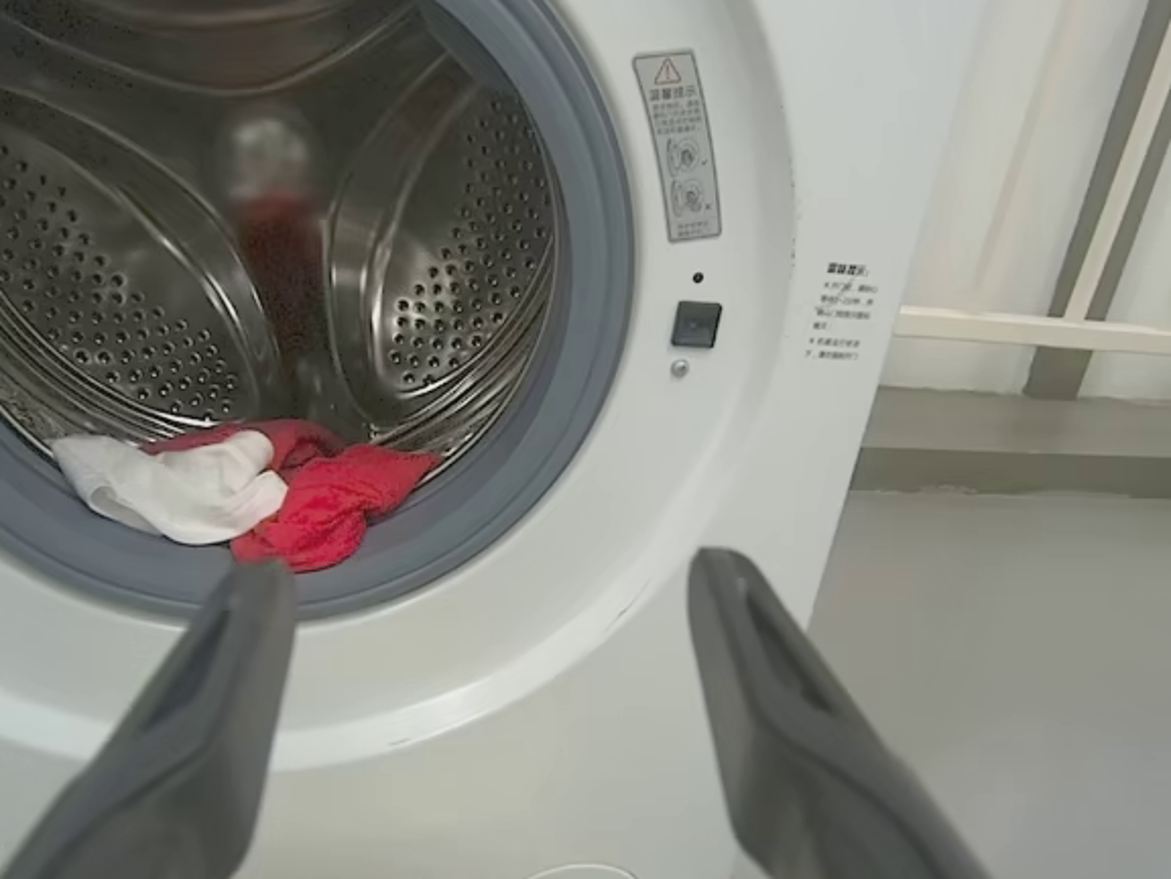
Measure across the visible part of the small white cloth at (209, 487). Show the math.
Physical span ≈ 10.3 cm
Opposite edges: (77, 491), (286, 486)
Span in pixels = √((286 − 77)² + (491 − 486)²) = 209 px
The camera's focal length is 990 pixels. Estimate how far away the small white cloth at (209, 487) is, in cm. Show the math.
Distance from the camera = focal length × physical span ÷ span in pixels = 990 × 10.3 ÷ 209 = 48.8 cm
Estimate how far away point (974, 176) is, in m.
1.524
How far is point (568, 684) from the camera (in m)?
0.523
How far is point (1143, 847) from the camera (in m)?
0.865
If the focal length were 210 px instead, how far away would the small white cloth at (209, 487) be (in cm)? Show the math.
Distance from the camera = focal length × physical span ÷ span in pixels = 210 × 10.3 ÷ 209 = 10.3 cm
